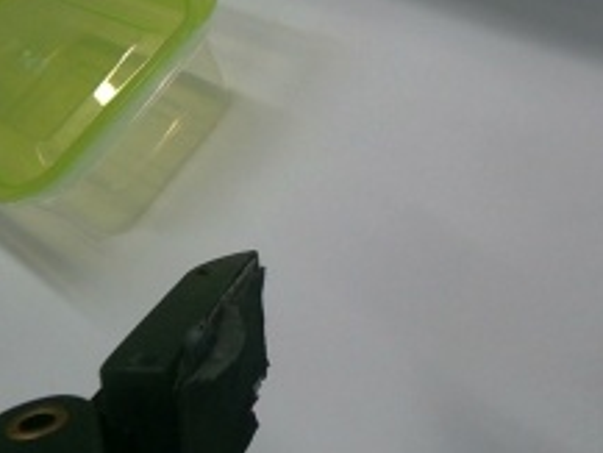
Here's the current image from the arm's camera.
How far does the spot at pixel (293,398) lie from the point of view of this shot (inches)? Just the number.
7.9
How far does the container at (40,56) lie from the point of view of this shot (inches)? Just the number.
10.7
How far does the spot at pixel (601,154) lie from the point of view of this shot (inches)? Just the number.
7.9
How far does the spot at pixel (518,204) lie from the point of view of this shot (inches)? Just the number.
8.0
